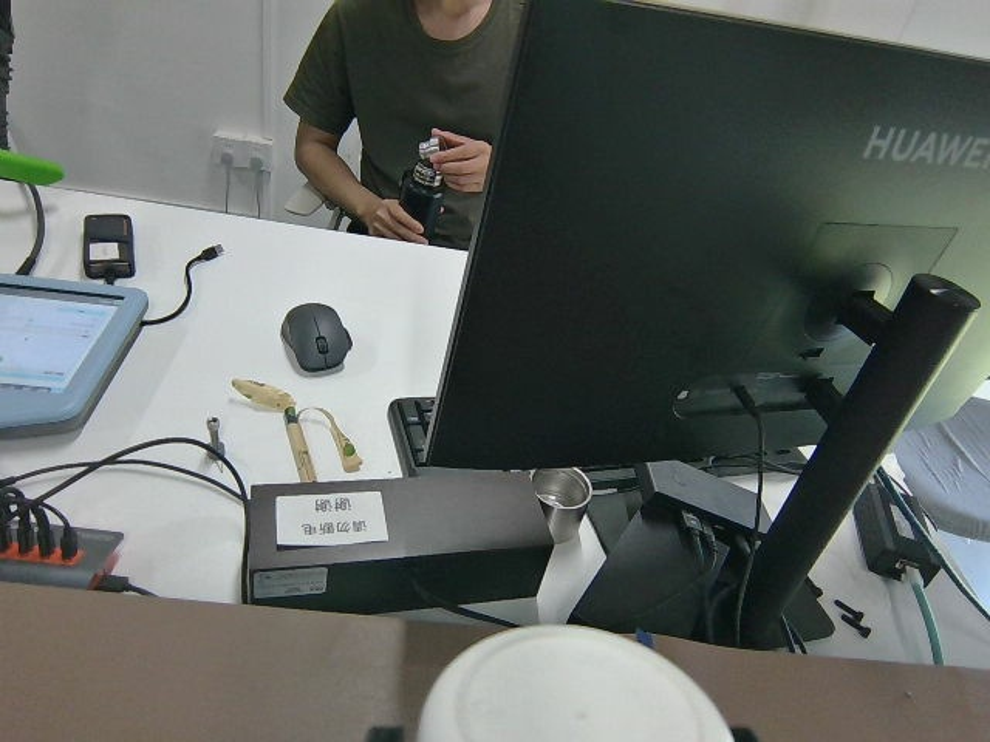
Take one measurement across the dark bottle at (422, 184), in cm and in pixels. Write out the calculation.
Physical size ≈ 12.6 cm
Edges: (419, 220), (427, 140)
Size in the image = √((427 - 419)² + (220 - 140)²) = 80 px
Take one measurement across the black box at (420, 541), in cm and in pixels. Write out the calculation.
Physical size ≈ 22.2 cm
Edges: (249, 553), (547, 533)
Size in the image = √((547 - 249)² + (553 - 533)²) = 299 px
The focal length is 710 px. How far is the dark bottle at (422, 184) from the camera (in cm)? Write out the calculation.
Depth = focal length × physical size / size in the image = 710 × 12.6 / 80 = 111.8 cm
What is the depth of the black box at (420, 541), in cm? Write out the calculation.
Depth = focal length × physical size / size in the image = 710 × 22.2 / 299 = 52.7 cm
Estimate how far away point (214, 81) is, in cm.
206.6
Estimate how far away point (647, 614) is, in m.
0.557
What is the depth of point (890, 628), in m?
0.638
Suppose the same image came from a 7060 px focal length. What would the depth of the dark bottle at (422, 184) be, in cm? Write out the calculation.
Depth = focal length × physical size / size in the image = 7060 × 12.6 / 80 = 1112.0 cm
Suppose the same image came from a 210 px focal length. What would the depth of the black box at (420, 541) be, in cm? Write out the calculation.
Depth = focal length × physical size / size in the image = 210 × 22.2 / 299 = 15.6 cm
